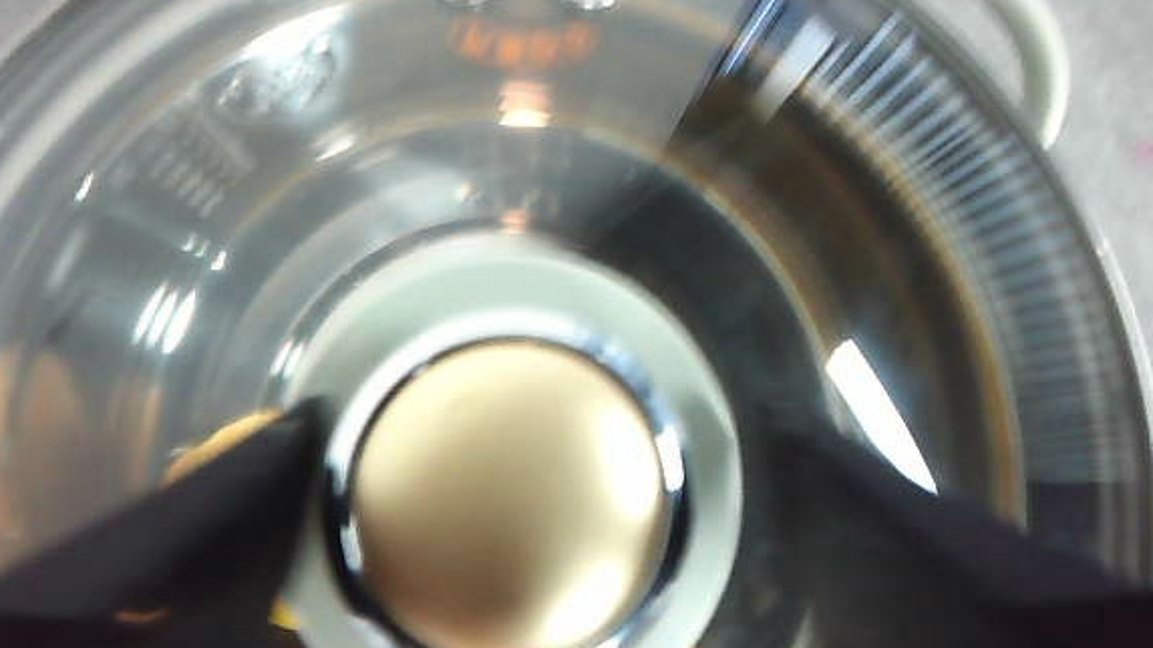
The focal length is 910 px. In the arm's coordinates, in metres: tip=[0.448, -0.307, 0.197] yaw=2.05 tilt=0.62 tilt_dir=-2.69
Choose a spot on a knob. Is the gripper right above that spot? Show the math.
Knob: at (508, 508)
Spot straight below the gripper: (539, 423)
Gap right in the picture ≈ -0.004 m
Gap up in the picture ≈ -0.012 m
Picture right, in the arm's axes = (cos(yaw), sin(yaw)) = (cos(2.05), sin(2.05)) = (-0.461, 0.887)
Picture up, in the arm's axes = (-sin(yaw), cos(yaw)) = (-0.887, -0.461)
Move = gap right × picture right + gap up × picture up = -0.004 × (-0.461, 0.887) + (-0.012) × (-0.887, -0.461) = (0.012, 0.002) m
Target = tip + move = (0.448, -0.307) + (0.012, 0.002) = (0.460, -0.305) m
Length of the move = √(0.012² + 0.002²) = 0.012 m
Lined up (within 0.02 m)? 0.012 < 0.02, so yes
